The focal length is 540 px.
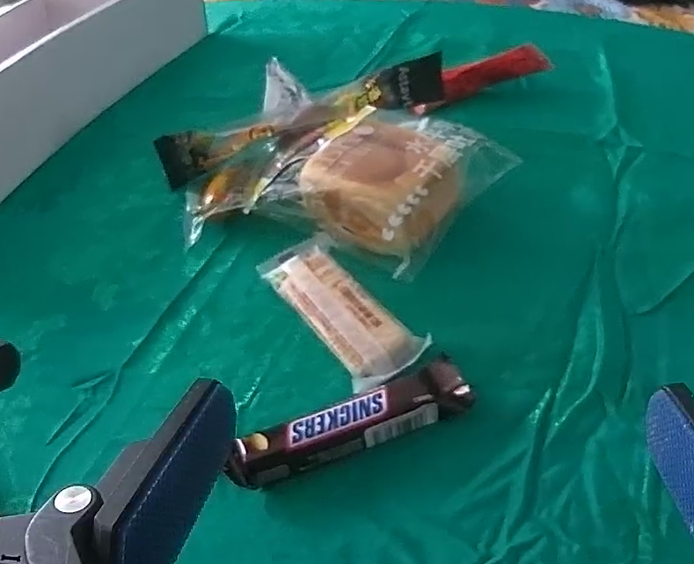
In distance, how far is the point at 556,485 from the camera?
20.3 centimetres

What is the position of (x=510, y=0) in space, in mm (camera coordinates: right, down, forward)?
(299, -536, 898)

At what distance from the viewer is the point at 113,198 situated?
0.394m

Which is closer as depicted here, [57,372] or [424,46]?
[57,372]

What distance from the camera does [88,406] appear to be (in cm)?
25.6

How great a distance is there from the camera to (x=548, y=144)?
38.7 cm

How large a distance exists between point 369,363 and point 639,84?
41.8 centimetres

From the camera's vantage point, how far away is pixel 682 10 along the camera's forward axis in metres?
0.861

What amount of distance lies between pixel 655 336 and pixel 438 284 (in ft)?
0.399

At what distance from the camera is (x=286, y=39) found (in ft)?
1.977

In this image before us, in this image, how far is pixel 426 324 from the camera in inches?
10.86

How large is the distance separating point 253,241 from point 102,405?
138mm

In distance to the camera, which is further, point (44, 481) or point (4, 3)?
point (4, 3)

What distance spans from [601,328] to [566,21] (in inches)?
20.50

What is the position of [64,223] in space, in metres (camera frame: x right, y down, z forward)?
(-0.221, -0.040, 0.379)

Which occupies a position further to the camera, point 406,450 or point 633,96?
point 633,96

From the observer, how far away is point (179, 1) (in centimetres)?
56.7
